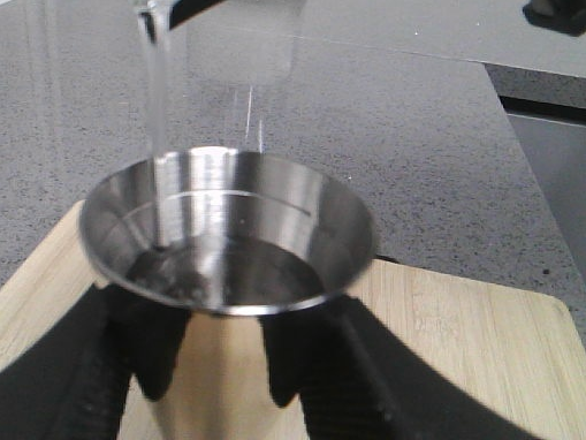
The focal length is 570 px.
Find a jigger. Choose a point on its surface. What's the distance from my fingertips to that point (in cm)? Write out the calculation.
Where the fingertips would meet: pixel (218, 301), depth ≈ 11.6 cm
Jigger: pixel (223, 249), depth ≈ 11.1 cm
Ahead = object depth − fingertip depth = 11.1 − 11.6 = -0.5 cm
Right of the fingertips ≈ 0.1 cm
Down from the fingertips ≈ -1.2 cm
Distance = √(ahead² + right² + down²) = √((-0.5)² + 0.1² + (-1.2)²) = 1.3 cm
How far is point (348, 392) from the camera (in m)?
0.082
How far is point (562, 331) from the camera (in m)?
0.282
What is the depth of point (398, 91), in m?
0.605
